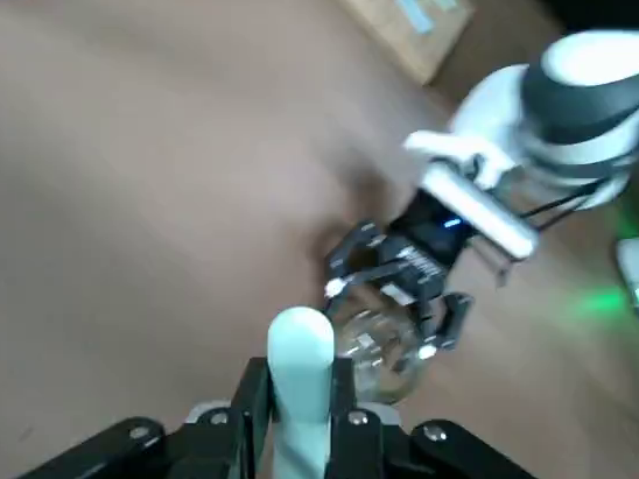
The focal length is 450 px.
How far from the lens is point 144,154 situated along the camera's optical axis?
38.8 centimetres

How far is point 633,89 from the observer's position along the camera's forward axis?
33.4 centimetres

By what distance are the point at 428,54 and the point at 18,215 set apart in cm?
59.7

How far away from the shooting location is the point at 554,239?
0.738 m

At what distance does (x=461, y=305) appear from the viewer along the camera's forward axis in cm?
43.9

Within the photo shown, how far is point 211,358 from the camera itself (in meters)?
0.359

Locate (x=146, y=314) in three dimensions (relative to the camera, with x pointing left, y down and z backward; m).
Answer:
(0.131, 0.056, -0.343)

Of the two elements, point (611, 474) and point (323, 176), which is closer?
point (323, 176)

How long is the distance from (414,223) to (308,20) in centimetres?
33.2

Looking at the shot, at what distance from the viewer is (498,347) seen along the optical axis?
558 mm

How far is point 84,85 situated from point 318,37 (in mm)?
309

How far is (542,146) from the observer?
391 millimetres

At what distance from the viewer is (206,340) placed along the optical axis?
362 mm

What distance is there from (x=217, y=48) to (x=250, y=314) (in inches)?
11.21

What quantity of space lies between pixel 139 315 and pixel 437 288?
255mm

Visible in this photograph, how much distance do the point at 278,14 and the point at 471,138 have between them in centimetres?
29.9

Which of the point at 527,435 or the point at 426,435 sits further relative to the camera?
the point at 527,435

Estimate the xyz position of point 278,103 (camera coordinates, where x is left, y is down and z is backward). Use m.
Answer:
(0.045, -0.150, -0.497)

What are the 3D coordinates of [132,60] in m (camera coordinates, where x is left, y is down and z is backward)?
(0.172, -0.165, -0.415)

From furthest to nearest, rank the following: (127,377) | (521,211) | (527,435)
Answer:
(527,435) > (521,211) > (127,377)

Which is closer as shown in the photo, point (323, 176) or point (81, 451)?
point (81, 451)

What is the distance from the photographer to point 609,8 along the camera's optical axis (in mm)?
1112

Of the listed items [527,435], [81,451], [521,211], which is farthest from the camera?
[527,435]
